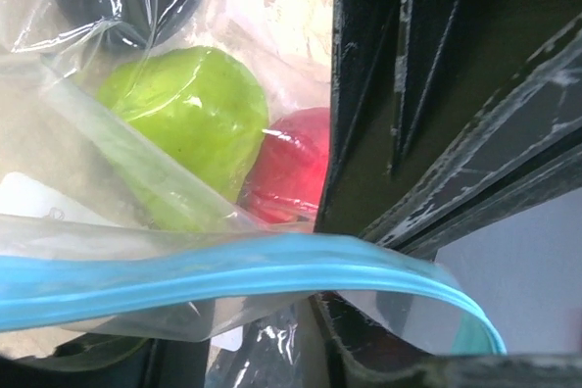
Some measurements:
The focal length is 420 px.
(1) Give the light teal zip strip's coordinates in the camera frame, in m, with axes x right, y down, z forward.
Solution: (0.009, 0.012, 0.082)
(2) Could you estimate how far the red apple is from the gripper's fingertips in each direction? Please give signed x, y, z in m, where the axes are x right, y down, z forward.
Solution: (0.011, -0.031, 0.037)
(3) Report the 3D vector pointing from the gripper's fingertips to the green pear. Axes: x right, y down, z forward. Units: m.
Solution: (-0.027, -0.064, 0.013)
